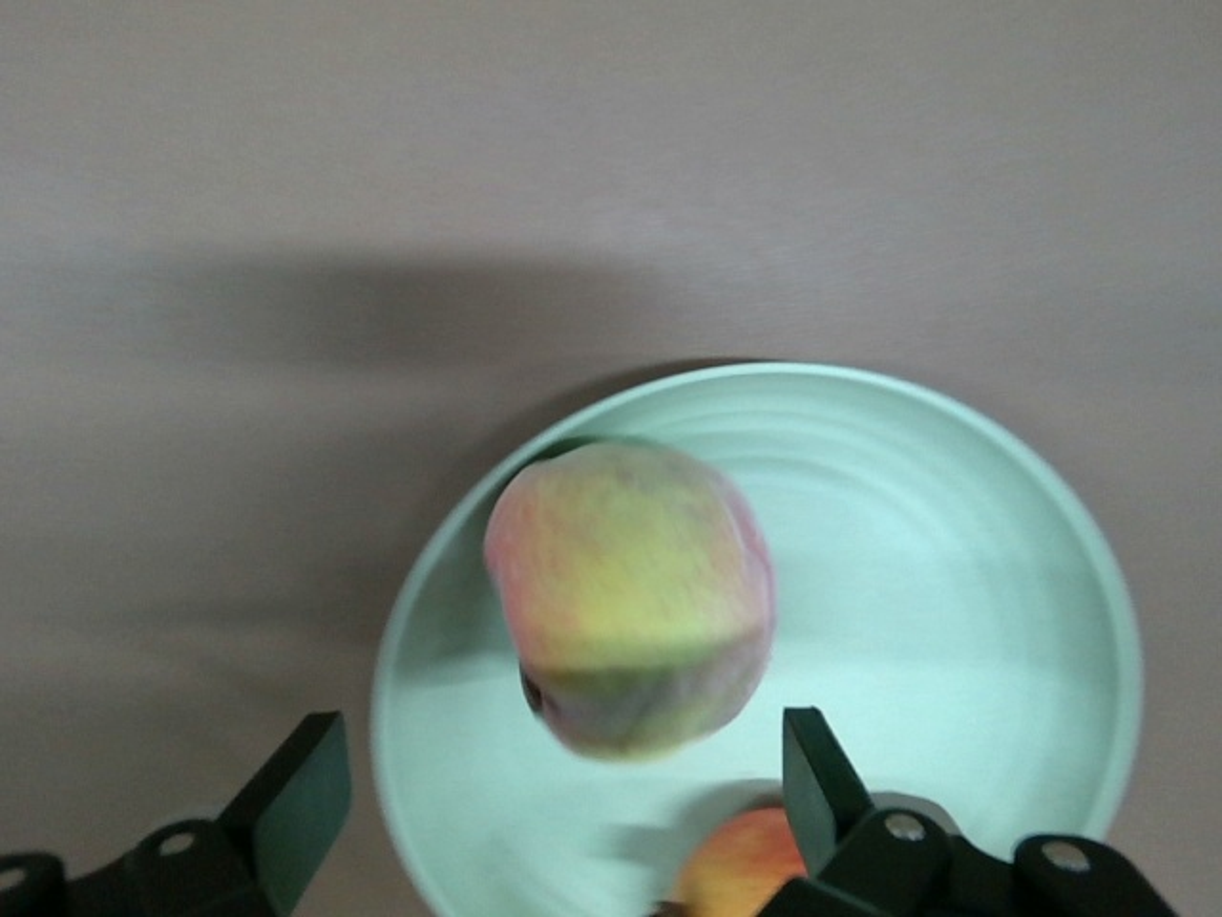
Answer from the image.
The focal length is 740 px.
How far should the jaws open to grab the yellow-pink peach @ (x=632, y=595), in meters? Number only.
0.067
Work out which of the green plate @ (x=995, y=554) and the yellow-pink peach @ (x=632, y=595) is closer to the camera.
yellow-pink peach
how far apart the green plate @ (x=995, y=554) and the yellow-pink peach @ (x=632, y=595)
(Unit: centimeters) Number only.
13.4
